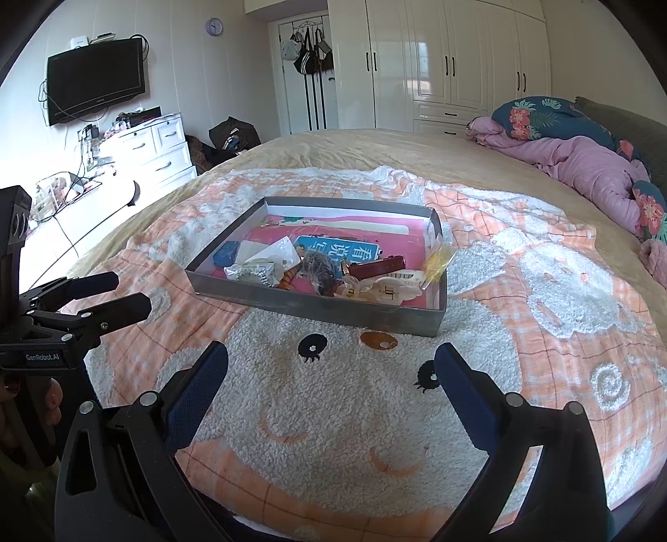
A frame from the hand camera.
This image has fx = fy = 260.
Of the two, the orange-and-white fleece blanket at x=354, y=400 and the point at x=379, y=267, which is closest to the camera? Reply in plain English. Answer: Between the orange-and-white fleece blanket at x=354, y=400 and the point at x=379, y=267, the one more in the foreground is the orange-and-white fleece blanket.
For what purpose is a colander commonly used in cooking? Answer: Draining liquid from food
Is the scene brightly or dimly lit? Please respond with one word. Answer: Brightly
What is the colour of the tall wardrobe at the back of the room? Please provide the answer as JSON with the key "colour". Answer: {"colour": "white"}
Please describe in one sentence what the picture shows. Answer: A bedroom is shown in which an open box of assorted small items rests on a bed covered with a patterned blanket, with black gripper parts in the foreground and a wall-mounted television and white furniture behind.
